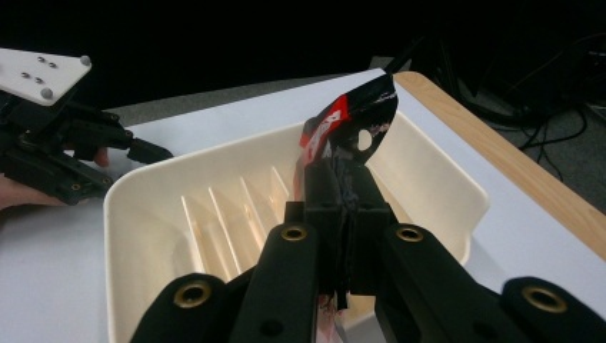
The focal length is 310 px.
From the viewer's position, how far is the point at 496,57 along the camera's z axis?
1203 millimetres

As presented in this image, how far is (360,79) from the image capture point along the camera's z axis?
0.465m

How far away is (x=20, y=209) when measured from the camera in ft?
0.988

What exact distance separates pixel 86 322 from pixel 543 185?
47.7cm

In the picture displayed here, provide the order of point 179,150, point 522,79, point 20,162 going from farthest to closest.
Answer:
point 522,79
point 179,150
point 20,162

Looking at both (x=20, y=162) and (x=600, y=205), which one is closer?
(x=20, y=162)

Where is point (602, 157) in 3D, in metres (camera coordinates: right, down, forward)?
(1.215, -0.053, 1.252)

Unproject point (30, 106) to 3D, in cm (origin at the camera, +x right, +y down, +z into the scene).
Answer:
(-20.0, -4.8, 22.7)

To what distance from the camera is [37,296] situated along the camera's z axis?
247 millimetres

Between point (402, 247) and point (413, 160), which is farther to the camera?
point (413, 160)

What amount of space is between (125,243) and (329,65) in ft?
4.301

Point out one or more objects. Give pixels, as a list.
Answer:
- wrapper (353, 125)
- tray (215, 207)

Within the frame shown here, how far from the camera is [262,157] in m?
0.256

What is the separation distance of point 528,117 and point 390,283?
1657 mm

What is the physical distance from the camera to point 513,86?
1256 mm

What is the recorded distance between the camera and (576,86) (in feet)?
4.344

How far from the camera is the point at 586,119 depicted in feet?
4.644

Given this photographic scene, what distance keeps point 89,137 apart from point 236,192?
147mm
